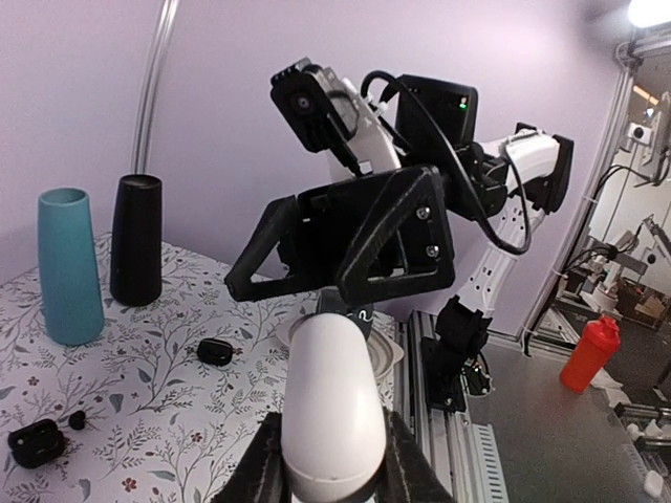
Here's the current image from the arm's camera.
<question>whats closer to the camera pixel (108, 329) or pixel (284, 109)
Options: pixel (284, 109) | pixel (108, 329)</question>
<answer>pixel (284, 109)</answer>
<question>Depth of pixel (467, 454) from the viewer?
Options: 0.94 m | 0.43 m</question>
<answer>0.43 m</answer>
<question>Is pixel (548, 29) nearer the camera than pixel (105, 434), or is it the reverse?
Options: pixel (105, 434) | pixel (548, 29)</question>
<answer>pixel (105, 434)</answer>
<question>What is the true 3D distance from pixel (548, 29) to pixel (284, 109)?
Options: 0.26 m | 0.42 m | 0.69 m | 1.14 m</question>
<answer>0.69 m</answer>
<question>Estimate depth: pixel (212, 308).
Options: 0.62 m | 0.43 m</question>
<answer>0.62 m</answer>
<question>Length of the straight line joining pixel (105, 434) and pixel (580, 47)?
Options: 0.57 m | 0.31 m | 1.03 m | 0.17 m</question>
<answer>1.03 m</answer>
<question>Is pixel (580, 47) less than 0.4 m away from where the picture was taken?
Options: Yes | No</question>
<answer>No</answer>
